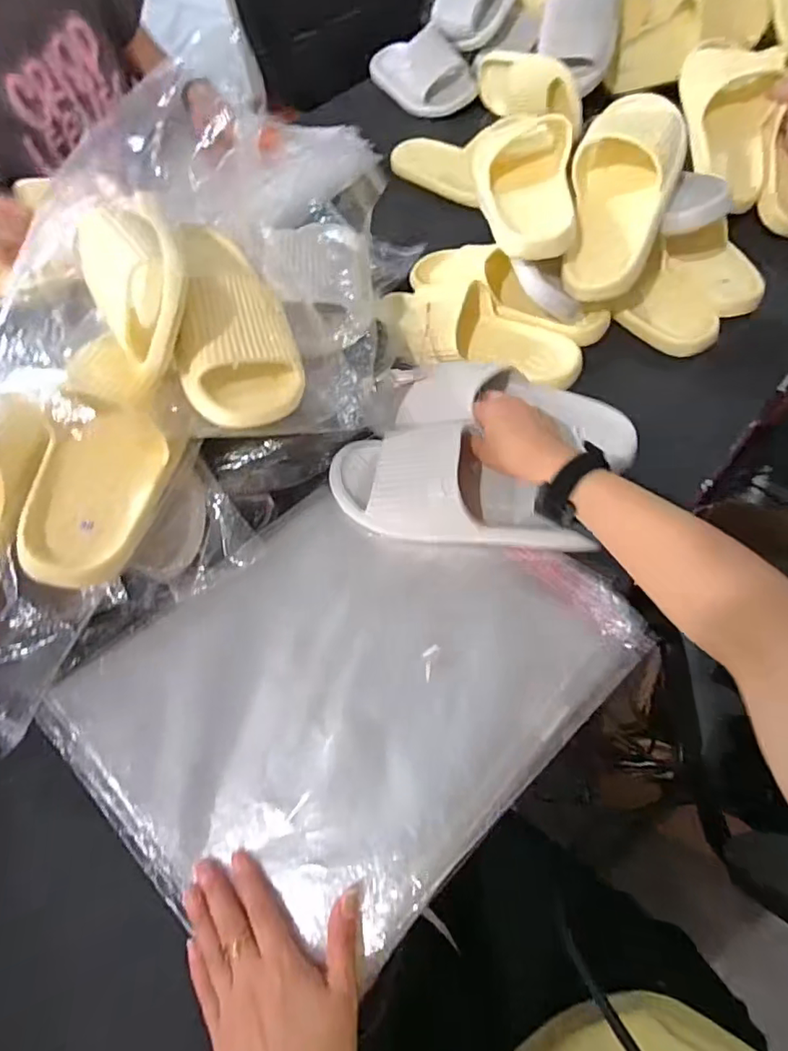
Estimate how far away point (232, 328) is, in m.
0.449
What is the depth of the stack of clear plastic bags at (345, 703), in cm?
45.1
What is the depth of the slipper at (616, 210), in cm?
60.0
